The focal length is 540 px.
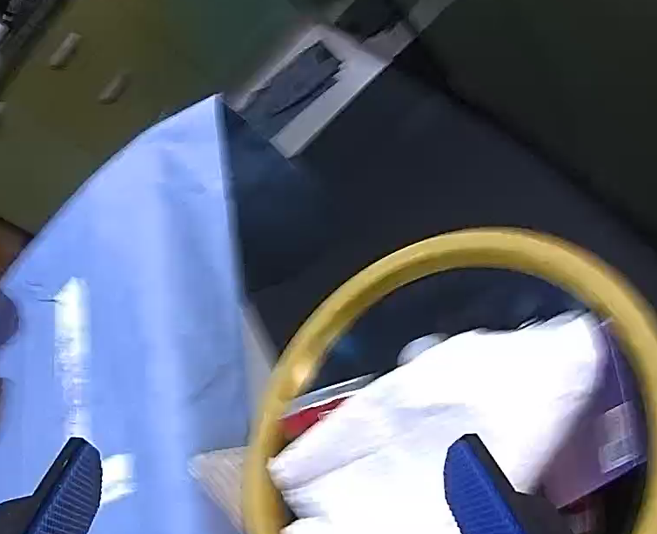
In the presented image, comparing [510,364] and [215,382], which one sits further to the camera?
[215,382]

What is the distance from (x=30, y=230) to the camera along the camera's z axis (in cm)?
181.4

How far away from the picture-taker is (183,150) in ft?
1.48

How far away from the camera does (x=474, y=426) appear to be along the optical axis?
218 mm

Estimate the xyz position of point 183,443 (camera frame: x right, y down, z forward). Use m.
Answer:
(-0.080, 0.098, 0.279)

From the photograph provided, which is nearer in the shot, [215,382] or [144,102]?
[215,382]

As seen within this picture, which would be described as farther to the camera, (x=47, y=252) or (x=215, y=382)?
(x=47, y=252)

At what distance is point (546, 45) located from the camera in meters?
0.63

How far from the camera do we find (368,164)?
1360 mm

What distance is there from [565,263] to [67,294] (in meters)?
0.40

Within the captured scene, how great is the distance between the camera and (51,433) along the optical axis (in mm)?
368

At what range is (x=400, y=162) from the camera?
1.30m

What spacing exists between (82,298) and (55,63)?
1457mm

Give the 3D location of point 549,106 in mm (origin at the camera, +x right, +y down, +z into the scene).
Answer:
(368, -267, 804)

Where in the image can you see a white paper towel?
[454,434]

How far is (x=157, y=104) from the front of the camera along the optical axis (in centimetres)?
175.5

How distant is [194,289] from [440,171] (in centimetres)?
95.2

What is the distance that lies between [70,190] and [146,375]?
5.673ft
